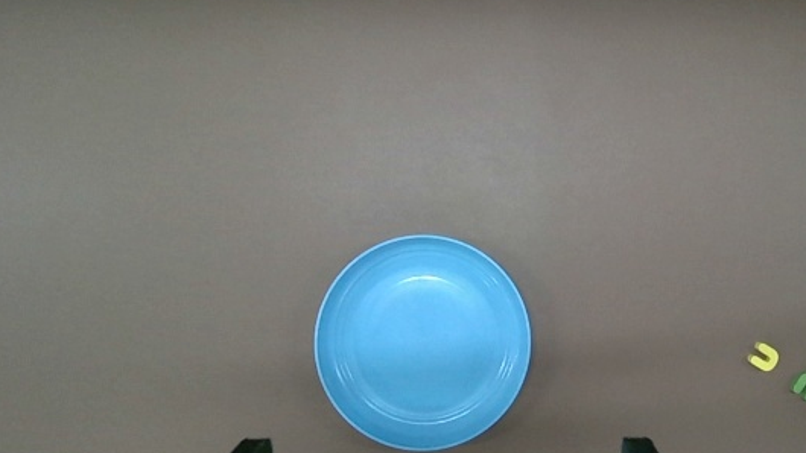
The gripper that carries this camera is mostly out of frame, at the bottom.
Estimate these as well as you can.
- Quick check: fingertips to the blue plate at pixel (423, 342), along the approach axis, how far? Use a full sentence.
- Along the gripper's pointing direction, the blue plate at pixel (423, 342) lies ahead of the fingertips by 0.38m.
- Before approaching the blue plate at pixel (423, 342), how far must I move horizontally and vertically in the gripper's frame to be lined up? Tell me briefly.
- Move 0.05m to the left and 0.08m down.
